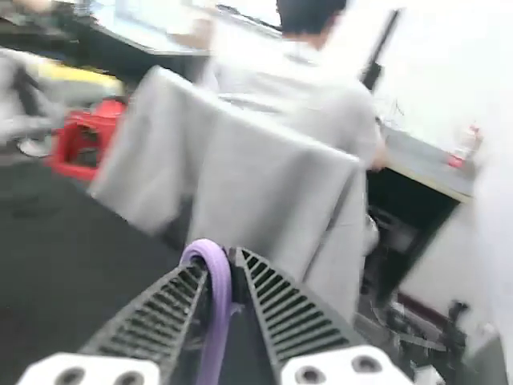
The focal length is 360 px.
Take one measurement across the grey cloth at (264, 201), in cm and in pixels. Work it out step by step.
Real size ≈ 54.8 cm
Opposite edges: (117, 133), (363, 247)
Size in the image = sqrt((363 - 117)^2 + (247 - 133)^2) = 271 px
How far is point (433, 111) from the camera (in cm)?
161.2
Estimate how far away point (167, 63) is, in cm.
182.1
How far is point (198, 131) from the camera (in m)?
0.697
